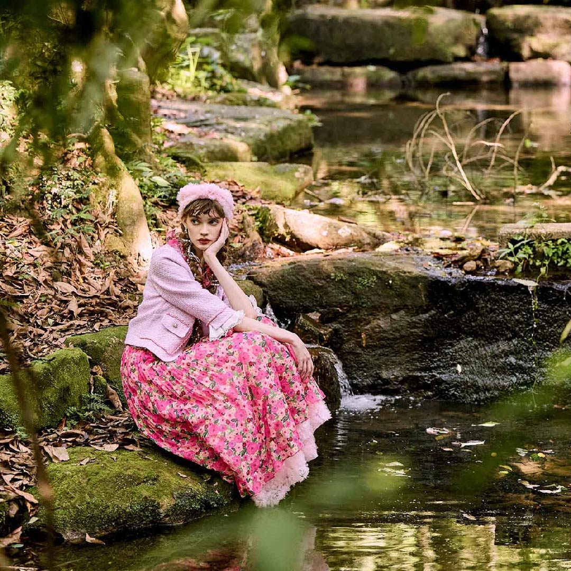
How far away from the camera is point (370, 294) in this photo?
12.0 meters

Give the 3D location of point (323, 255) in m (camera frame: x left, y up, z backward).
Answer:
(-0.30, 0.24, -13.22)

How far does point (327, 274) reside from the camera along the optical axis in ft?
39.4

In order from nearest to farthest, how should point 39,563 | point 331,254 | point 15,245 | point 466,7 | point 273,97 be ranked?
point 39,563
point 15,245
point 331,254
point 273,97
point 466,7

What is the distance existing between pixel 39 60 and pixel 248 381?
5.35 meters

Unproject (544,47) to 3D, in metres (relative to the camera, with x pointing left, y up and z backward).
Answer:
(-5.98, 5.49, -38.72)

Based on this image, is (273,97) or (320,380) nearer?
(320,380)

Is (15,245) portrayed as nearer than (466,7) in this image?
Yes

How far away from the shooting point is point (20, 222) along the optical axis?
11.2 m

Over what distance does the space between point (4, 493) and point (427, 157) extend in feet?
48.0

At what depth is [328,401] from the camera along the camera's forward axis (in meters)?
11.0

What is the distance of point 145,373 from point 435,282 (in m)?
4.22

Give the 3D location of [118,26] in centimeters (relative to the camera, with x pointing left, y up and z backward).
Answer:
(27, 41, -267)

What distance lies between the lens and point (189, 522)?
7.79 metres

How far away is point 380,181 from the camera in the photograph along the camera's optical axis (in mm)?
18980

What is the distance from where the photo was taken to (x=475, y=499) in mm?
8263

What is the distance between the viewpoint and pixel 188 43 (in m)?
24.9

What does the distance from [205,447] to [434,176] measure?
11718 millimetres

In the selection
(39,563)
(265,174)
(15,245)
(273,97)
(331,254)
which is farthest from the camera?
(273,97)

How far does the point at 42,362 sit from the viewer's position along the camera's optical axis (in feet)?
27.5

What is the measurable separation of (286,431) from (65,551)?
4.77ft

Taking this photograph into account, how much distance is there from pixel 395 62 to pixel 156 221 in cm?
2759
